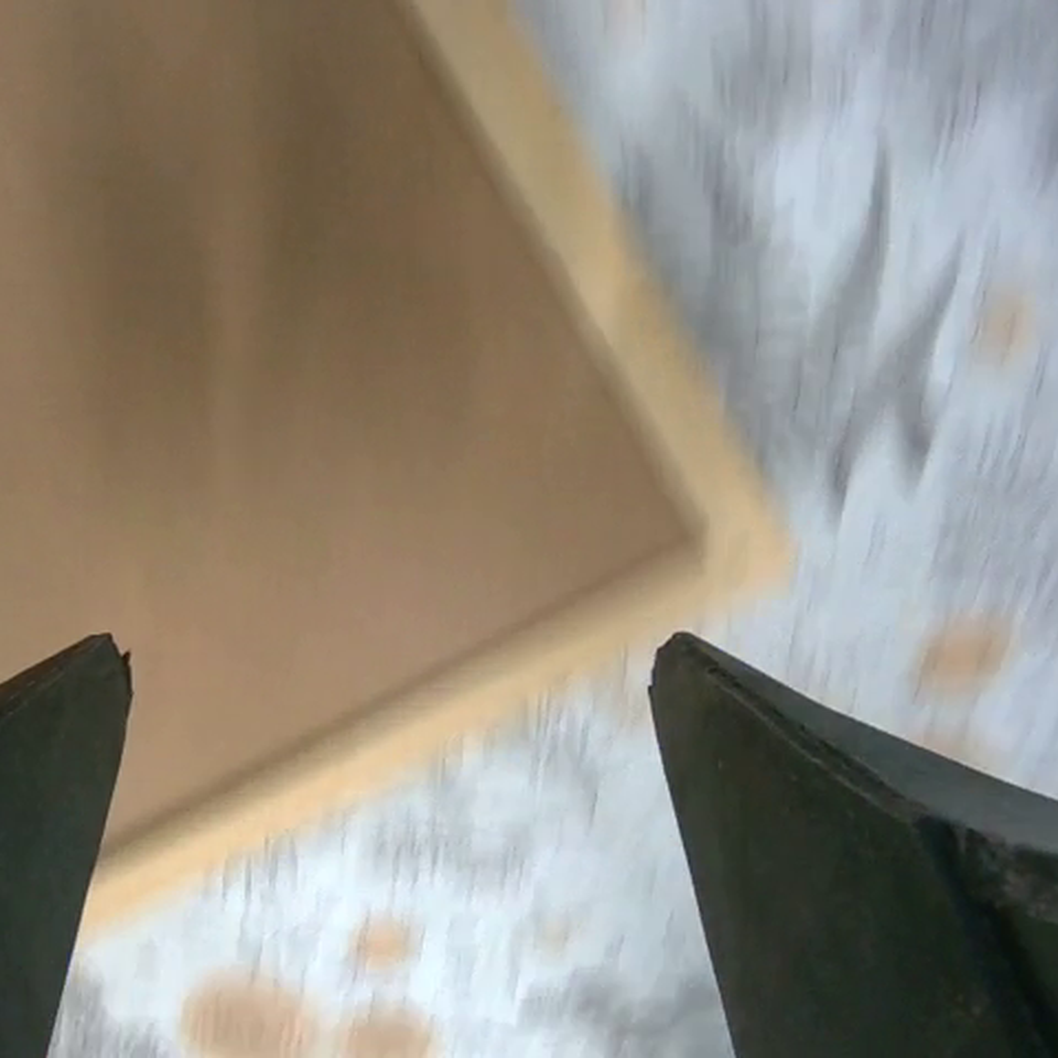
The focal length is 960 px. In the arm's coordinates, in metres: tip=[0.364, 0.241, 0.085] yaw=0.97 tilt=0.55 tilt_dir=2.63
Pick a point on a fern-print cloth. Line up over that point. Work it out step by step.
Fern-print cloth: at (970, 199)
Spot straight below the gripper: (411, 504)
Gap right in the image ≈ 0.120 m
Gap up in the image ≈ 0.068 m
Image right, in the arm's axes = (cos(yaw), sin(yaw)) = (cos(0.97), sin(0.97)) = (0.565, 0.825)
Image up, in the arm's axes = (-sin(yaw), cos(yaw)) = (-0.825, 0.565)
Move = gap right · image right + gap up · image up = 0.120 · (0.565, 0.825) + 0.068 · (-0.825, 0.565) = (0.012, 0.137) m
Goal = tip + move = (0.364, 0.241) + (0.012, 0.137) = (0.376, 0.378) m
Length of the move = √(0.012² + 0.137²) = 0.138 m
Lined up before the move (within 0.02 m)? 0.138 ≥ 0.02, so no
